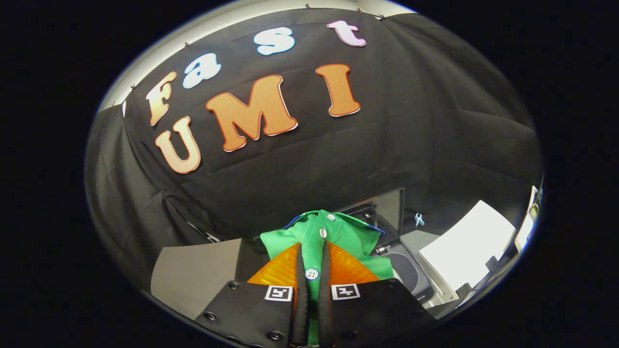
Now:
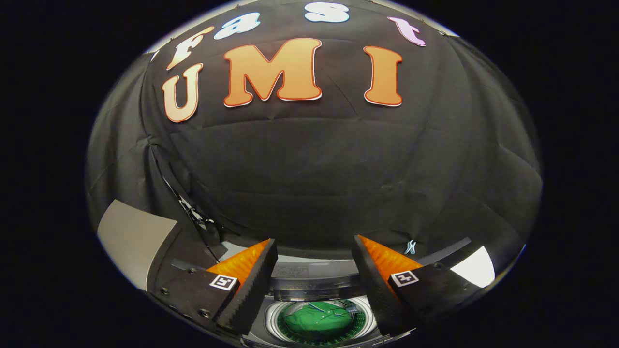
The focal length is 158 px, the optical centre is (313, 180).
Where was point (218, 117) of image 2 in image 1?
[222, 161]
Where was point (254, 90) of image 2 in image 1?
[244, 133]
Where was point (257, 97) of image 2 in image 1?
[249, 139]
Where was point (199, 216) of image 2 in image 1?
hidden
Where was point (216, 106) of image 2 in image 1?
[217, 153]
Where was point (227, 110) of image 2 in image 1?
[228, 154]
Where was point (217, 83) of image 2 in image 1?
[211, 133]
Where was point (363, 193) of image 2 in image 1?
[357, 186]
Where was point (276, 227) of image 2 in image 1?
hidden
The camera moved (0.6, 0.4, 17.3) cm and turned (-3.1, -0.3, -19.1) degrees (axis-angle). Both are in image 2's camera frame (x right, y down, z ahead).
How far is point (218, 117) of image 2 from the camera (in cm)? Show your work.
Same point in image 1: (222, 161)
Lens distortion: too large to triangulate
Depth by eye: about 52.2 cm
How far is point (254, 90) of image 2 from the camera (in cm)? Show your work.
Same point in image 1: (244, 133)
Lens distortion: too large to triangulate
Depth by eye: about 46.2 cm
